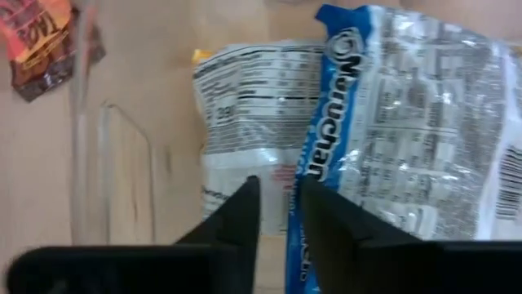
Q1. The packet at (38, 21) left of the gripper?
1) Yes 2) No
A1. 1) Yes

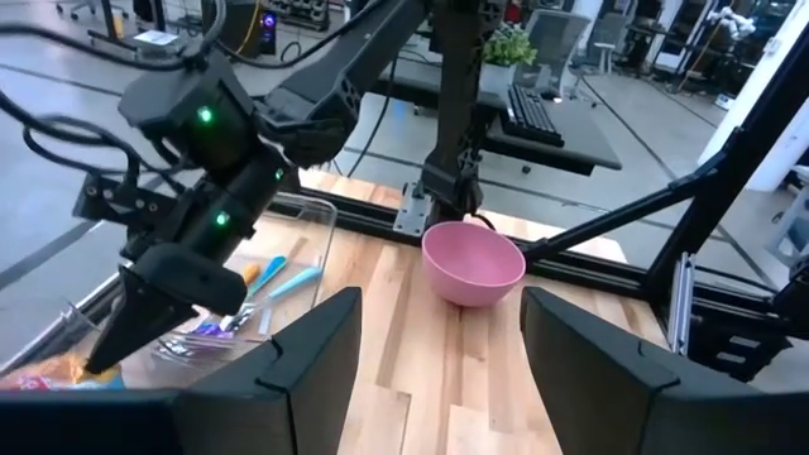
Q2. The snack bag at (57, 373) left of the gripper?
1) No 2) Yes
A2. 2) Yes

